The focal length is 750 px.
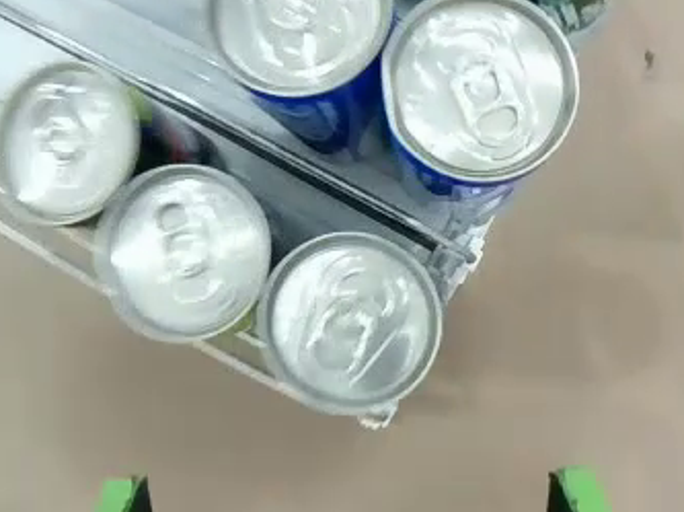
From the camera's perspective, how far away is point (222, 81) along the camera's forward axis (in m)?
0.33

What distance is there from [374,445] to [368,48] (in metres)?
0.20

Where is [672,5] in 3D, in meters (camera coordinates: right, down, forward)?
(0.158, -0.120, 0.316)

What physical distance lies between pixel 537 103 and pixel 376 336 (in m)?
0.08

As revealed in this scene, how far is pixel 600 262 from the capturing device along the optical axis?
1.059ft

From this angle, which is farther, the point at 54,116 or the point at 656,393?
the point at 656,393

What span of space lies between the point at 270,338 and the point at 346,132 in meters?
0.08

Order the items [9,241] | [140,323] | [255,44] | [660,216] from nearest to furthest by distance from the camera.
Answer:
[255,44] < [140,323] < [660,216] < [9,241]

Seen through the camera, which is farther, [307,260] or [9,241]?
[9,241]

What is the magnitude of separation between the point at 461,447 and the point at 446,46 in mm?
204

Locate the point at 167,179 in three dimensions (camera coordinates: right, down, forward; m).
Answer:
(-0.052, -0.022, 0.214)

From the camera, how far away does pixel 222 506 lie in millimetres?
342

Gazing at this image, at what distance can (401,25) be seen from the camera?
0.19 metres

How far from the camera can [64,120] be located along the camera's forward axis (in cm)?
21.7

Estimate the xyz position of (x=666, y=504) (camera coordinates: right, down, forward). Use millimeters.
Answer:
(157, 120, 321)

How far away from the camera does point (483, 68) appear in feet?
0.61

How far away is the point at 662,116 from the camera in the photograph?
31.8 centimetres

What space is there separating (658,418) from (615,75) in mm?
162

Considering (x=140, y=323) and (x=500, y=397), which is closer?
(x=140, y=323)

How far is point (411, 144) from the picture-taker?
18.9 cm

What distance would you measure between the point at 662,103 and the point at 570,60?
161 mm

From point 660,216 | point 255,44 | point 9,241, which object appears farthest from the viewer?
point 9,241

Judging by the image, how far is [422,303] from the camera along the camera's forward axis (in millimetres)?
206
